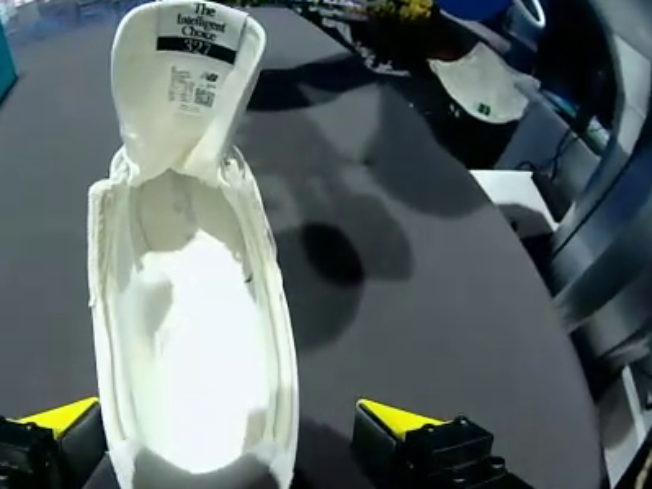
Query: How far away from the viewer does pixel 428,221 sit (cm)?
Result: Maybe 31.5cm.
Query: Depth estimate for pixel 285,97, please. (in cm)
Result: That's 40.7cm.
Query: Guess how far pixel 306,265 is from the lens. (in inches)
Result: Approximately 9.9in.
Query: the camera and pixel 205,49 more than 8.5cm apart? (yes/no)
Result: Yes
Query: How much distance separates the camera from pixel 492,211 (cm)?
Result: Maybe 35.5cm.
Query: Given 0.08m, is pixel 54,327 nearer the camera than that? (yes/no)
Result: No
